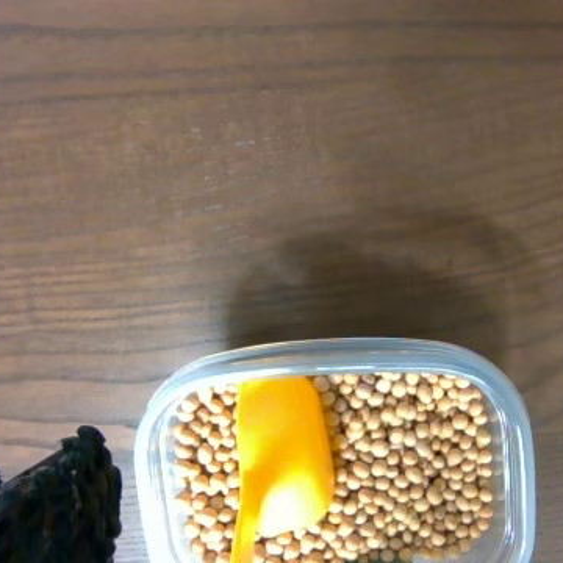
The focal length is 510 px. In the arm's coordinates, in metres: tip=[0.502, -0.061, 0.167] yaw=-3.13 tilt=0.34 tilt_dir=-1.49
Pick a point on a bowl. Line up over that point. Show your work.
Bowl: at (301, 358)
Where the gripper would land: (358, 343)
Offset right in the image ≈ -0.023 m
Offset up in the image ≈ -0.006 m
Image right, in the arm's axes = (cos(yaw), sin(yaw)) = (cos(-3.13), sin(-3.13)) = (-1.000, -0.012)
Image up, in the arm's axes = (-sin(yaw), cos(yaw)) = (0.012, -1.000)
Move = offset right × image right + offset up × image up = -0.023 × (-1.000, -0.012) + (-0.006) × (0.012, -1.000) = (0.023, 0.006) m
Target = tip + move = (0.502, -0.061) + (0.023, 0.006) = (0.525, -0.055) m
Distance to move = √(0.023² + 0.006²) = 0.024 m
Already lined up (within 0.02 m)? 0.024 ≥ 0.02, so no
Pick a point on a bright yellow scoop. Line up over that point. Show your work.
Bright yellow scoop: at (283, 448)
Where the gripper would land: (358, 343)
Offset right in the image ≈ -0.028 m
Offset up in the image ≈ -0.039 m
Image right, in the arm's axes = (cos(yaw), sin(yaw)) = (cos(-3.13), sin(-3.13)) = (-1.000, -0.012)
Image up, in the arm's axes = (-sin(yaw), cos(yaw)) = (0.012, -1.000)
Move = offset right × image right + offset up × image up = -0.028 × (-1.000, -0.012) + (-0.039) × (0.012, -1.000) = (0.028, 0.039) m
Target = tip + move = (0.502, -0.061) + (0.028, 0.039) = (0.530, -0.022) m
Distance to move = √(0.028² + 0.039²) = 0.048 m
Already lined up (within 0.02 m)? 0.048 ≥ 0.02, so no
